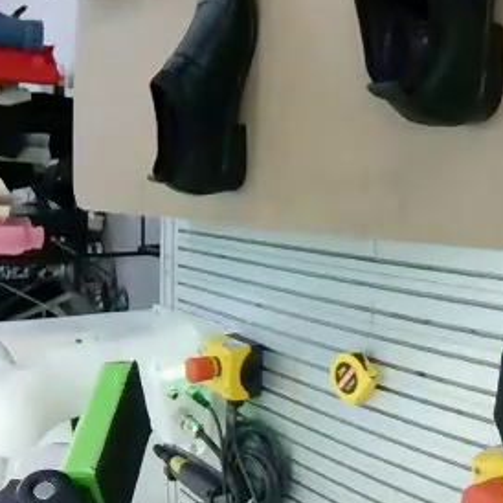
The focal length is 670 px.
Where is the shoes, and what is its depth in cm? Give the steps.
Position in the image: (202, 74)
Endpoints: (161, 67), (249, 74)
Size in pixels = sqrt((249 - 161)^2 + (74 - 67)^2) = 88 px
Actual size ≈ 9.6 cm
Depth = focal length * actual size / size in pixels = 670 * 9.6 / 88 = 73.1 cm
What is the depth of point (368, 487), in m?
0.776
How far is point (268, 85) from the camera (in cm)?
69.9
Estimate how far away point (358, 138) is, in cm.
59.7
